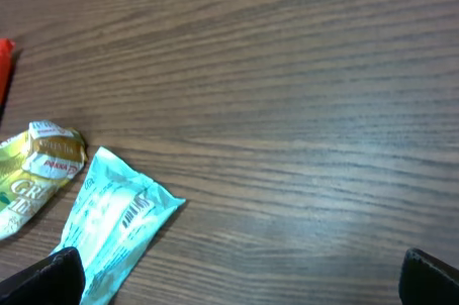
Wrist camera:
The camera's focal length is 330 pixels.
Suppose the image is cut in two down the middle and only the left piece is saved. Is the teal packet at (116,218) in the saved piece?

Yes

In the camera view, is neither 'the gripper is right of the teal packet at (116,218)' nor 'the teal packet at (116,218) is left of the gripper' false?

Yes

